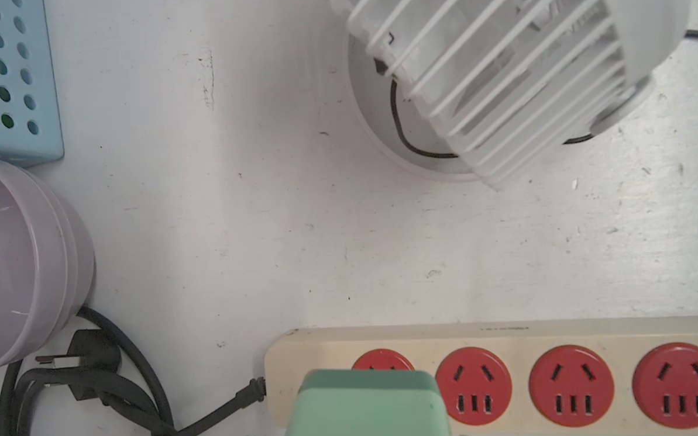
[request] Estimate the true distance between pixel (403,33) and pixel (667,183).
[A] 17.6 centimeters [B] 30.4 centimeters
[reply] A
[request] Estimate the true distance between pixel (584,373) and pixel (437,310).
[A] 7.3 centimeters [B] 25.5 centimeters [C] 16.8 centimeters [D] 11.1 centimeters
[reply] A
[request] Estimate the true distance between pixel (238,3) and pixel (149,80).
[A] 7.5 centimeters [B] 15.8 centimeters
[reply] A
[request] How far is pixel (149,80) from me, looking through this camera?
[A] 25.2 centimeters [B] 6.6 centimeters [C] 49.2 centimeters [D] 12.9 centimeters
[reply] A
